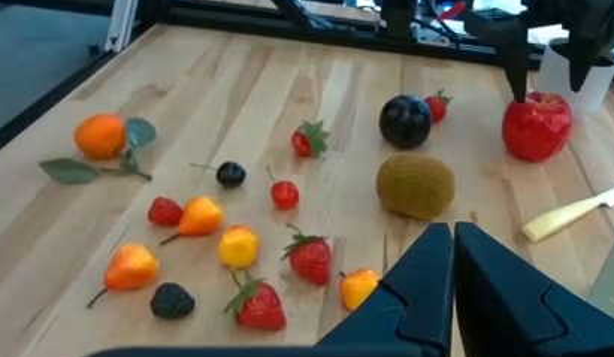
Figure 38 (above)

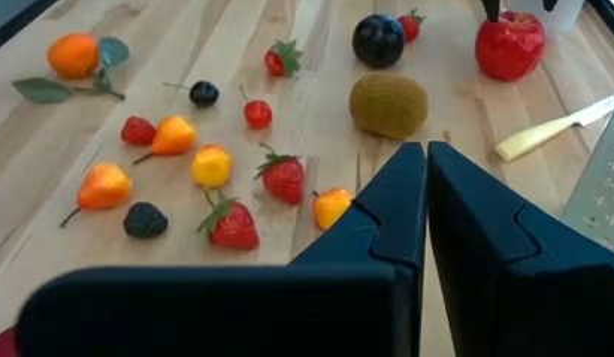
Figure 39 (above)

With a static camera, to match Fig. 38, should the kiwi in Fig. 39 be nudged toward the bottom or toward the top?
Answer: toward the bottom
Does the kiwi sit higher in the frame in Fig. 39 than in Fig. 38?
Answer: yes
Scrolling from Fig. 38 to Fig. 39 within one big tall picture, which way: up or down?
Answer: down
